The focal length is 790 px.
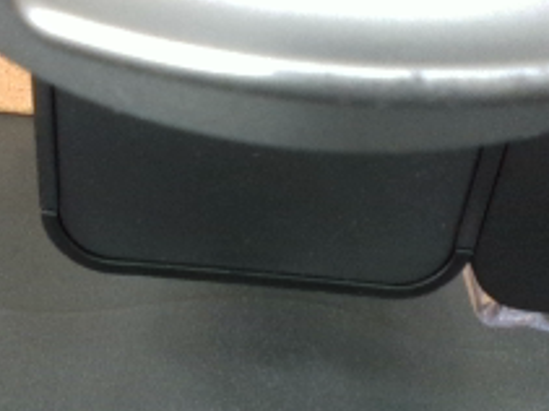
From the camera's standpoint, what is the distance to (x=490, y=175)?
21.1 cm

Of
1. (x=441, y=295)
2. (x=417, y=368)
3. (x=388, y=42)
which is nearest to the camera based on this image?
(x=388, y=42)

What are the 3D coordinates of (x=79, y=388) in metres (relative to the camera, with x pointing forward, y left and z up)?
(0.323, 0.080, -0.075)

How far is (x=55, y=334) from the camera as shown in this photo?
353mm

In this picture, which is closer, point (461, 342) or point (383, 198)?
point (383, 198)

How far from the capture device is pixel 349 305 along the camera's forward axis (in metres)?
0.38

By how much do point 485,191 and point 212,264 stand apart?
0.253ft

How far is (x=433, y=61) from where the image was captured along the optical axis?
65mm

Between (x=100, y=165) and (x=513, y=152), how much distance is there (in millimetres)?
107

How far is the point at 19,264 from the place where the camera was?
1.303 ft

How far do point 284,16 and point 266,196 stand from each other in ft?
0.49

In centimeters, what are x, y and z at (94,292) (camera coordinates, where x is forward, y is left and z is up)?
(38.1, 8.7, -4.2)

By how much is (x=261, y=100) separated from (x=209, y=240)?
0.502 ft

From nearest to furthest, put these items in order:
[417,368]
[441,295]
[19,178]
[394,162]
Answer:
[394,162], [417,368], [441,295], [19,178]

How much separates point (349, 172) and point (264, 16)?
14.8 cm

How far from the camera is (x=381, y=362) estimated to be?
35.1cm

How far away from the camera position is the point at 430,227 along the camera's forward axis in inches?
8.61

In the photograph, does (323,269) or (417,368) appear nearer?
(323,269)

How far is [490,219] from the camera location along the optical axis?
0.715 ft

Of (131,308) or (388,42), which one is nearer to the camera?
(388,42)

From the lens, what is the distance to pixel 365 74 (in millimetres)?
65

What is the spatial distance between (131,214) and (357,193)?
6.2 cm

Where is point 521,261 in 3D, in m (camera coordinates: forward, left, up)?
(0.225, -0.069, -0.016)
